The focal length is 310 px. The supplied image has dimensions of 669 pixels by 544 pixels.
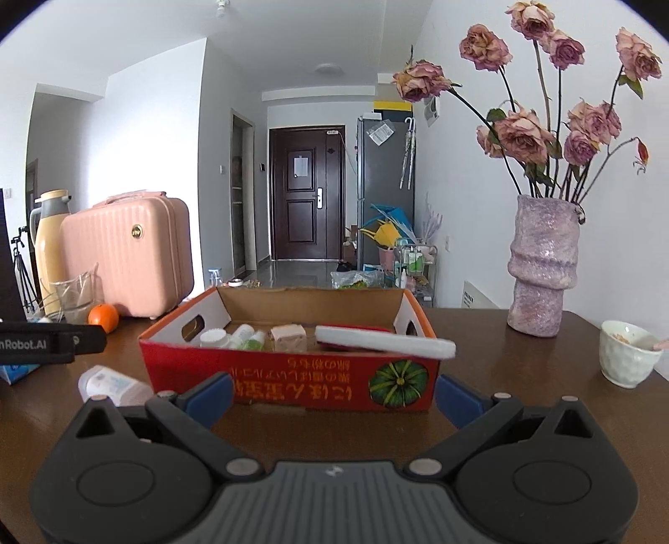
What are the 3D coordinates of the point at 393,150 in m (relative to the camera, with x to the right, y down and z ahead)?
(0.558, -1.471, 2.729)

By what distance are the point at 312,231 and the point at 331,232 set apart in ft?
0.967

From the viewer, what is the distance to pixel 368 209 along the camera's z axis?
2.925m

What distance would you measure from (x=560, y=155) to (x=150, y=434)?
0.558m

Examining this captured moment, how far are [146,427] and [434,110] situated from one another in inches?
91.91

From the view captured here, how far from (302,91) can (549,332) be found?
4643mm

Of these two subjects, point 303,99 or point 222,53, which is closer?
point 222,53

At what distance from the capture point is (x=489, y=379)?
0.359m

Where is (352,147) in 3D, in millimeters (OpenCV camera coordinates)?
(250, -2326, 4286)

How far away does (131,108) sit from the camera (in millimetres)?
2221

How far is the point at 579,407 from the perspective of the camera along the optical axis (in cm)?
6.7

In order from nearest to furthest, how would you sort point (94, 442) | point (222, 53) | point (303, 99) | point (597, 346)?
point (94, 442), point (597, 346), point (222, 53), point (303, 99)

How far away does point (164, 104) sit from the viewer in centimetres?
222.0

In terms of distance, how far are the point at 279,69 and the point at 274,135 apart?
1.316 metres

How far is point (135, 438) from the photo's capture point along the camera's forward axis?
57 mm

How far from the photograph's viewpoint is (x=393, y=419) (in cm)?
29.8

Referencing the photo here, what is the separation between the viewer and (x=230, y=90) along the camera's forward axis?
2.803 m

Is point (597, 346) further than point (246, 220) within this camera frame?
No

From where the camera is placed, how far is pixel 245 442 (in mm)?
262

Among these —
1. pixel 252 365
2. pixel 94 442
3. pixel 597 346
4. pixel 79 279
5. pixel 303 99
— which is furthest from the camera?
pixel 303 99

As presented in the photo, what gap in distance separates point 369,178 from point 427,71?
2726mm

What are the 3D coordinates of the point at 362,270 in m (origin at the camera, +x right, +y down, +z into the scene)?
(0.275, -0.328, 3.150)

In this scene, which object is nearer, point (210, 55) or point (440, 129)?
point (440, 129)
